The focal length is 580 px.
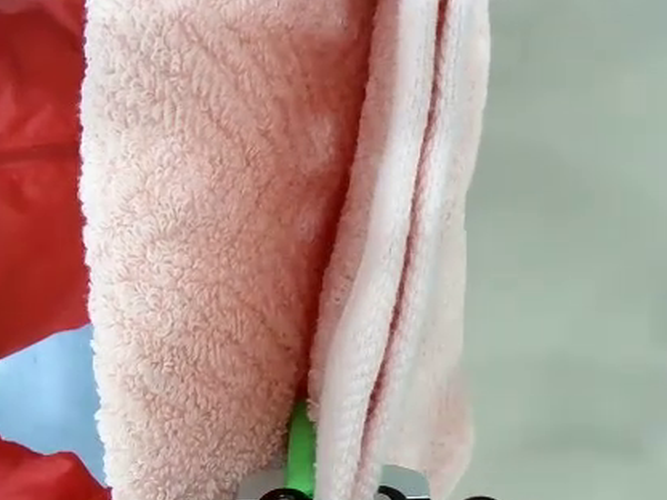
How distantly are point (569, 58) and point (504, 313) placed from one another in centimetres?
24.5

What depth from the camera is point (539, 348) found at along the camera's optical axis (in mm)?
516

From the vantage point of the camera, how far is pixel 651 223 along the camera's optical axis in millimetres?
469

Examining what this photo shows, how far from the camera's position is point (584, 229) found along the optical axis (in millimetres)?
492

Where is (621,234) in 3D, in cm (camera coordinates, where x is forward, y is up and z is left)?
(48.0, 1.6, -25.9)

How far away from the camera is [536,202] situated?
0.506 metres

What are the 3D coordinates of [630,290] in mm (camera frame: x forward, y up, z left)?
(481, -35, -270)

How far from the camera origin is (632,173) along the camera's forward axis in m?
0.471

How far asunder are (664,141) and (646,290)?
0.136 meters

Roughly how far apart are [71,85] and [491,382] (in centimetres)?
47.4

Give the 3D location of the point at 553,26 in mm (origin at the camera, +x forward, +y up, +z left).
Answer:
(484, 208, -202)

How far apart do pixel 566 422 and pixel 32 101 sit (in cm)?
56.1

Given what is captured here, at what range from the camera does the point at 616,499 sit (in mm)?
496

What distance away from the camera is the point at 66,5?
1.501 ft

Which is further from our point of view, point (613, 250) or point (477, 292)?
point (477, 292)

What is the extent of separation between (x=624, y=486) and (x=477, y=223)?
11.89 inches

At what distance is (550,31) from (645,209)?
183 mm

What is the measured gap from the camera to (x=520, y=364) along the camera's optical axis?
20.58 inches

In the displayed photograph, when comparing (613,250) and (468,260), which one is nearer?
(613,250)

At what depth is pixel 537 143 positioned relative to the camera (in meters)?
0.501
